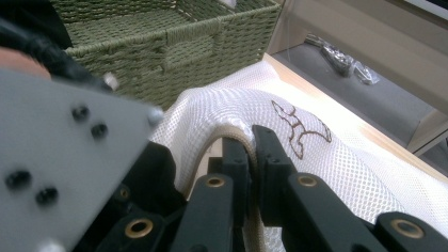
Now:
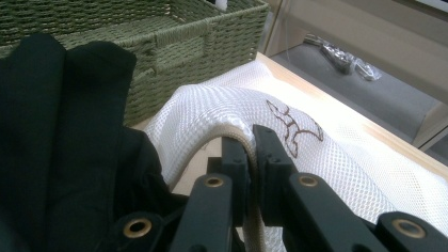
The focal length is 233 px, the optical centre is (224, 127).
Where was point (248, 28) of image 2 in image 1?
[257, 28]
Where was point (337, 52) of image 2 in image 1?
[337, 54]
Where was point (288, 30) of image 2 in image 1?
[290, 29]
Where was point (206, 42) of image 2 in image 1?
[216, 41]
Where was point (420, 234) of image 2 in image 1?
on the gripper
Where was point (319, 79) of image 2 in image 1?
[318, 80]
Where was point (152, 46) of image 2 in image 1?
[162, 43]
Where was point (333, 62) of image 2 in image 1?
[332, 64]
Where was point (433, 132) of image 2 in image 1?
[427, 139]
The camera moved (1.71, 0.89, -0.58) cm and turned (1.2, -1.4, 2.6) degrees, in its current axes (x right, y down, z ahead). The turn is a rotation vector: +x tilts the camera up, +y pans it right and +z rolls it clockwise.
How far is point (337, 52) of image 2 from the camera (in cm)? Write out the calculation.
In image 1: (337, 54)
Lens distortion: small
Corrected for the turn = (337, 54) rotated by (-1.2, 1.4, -2.6) degrees = (340, 53)
Parallax in x = 340 - 337 = 3 px, too small to triangulate
Estimated depth ≈ 159.3 cm
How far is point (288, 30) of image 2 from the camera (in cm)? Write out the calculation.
In image 1: (290, 29)
Lens distortion: small
Corrected for the turn = (290, 29) rotated by (-1.2, 1.4, -2.6) degrees = (291, 31)
Parallax in x = 291 - 288 = 3 px, too small to triangulate
Estimated depth ≈ 155.3 cm
